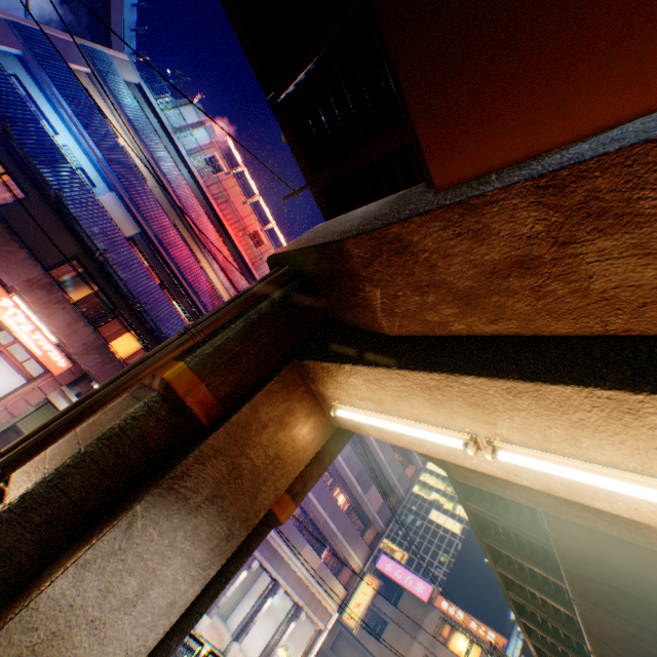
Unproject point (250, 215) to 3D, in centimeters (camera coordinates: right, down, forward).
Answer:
(-622, -910, 2634)

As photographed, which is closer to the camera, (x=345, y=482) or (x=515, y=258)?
(x=515, y=258)

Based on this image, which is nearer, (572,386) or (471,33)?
(572,386)

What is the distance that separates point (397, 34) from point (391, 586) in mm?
41477

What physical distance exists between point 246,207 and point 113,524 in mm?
25631

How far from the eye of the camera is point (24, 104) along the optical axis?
13219mm

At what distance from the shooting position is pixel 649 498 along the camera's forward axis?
2.47m

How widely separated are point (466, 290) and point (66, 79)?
849 inches

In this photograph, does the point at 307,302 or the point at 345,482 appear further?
the point at 345,482

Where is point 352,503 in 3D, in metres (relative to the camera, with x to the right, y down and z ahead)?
(1.92, 13.89, 26.08)

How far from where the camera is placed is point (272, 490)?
16.2 feet

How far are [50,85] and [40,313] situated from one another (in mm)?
10529

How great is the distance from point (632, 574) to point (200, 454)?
23.4 ft

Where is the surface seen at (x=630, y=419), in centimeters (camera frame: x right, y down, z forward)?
(216, 65, 234)

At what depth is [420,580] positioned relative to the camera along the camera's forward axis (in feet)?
102

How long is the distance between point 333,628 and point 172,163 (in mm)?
41610

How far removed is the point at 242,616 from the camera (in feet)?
83.9

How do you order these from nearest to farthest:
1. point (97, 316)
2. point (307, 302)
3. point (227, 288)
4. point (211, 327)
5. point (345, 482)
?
1. point (211, 327)
2. point (307, 302)
3. point (97, 316)
4. point (227, 288)
5. point (345, 482)

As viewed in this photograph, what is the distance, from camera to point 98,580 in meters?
3.55

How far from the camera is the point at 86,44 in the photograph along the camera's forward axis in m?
17.3

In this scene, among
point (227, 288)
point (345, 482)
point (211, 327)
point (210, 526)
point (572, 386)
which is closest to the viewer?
point (572, 386)

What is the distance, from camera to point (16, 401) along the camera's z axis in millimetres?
12898

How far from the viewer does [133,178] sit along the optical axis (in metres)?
17.2
